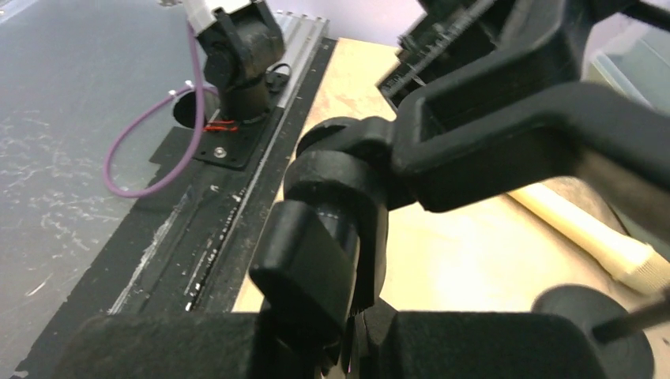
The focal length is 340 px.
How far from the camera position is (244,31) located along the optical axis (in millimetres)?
372

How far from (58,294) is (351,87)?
0.455m

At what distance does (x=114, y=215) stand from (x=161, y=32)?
1.246 ft

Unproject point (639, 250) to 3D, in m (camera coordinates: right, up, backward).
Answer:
(0.313, -0.060, -0.355)

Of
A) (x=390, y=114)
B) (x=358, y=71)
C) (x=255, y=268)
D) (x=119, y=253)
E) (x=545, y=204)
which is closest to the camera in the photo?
(x=255, y=268)

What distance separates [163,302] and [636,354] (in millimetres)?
447

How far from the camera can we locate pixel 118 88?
0.496m

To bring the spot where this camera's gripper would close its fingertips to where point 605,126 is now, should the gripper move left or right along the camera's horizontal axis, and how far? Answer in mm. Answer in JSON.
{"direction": "right", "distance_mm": 41}

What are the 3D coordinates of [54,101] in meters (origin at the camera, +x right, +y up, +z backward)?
(-0.398, 0.128, -0.469)

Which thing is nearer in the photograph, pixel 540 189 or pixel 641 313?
pixel 641 313

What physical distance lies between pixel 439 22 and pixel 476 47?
0.106 ft

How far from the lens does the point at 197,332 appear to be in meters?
0.033

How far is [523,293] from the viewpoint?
1.196 ft

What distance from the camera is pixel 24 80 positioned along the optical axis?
490 millimetres

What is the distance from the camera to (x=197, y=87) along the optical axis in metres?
0.417

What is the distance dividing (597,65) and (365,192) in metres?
0.518

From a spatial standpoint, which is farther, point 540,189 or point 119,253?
point 540,189

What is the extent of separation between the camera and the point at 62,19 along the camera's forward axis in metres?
0.593

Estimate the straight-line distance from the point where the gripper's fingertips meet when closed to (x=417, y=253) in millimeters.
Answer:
255

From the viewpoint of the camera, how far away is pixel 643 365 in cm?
31.1

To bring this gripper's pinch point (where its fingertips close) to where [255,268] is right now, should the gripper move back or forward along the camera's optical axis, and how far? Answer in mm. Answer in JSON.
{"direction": "back", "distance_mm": 96}

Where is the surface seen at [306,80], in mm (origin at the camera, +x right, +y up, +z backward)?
(-57, 186, -561)

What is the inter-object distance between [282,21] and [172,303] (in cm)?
54.6

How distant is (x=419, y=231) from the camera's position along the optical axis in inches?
15.80

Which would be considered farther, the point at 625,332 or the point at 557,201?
the point at 557,201

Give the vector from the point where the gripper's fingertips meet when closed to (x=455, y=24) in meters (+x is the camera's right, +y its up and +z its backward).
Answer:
(0.057, 0.117, -0.016)

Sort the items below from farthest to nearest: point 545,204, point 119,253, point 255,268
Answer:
point 545,204 > point 119,253 > point 255,268
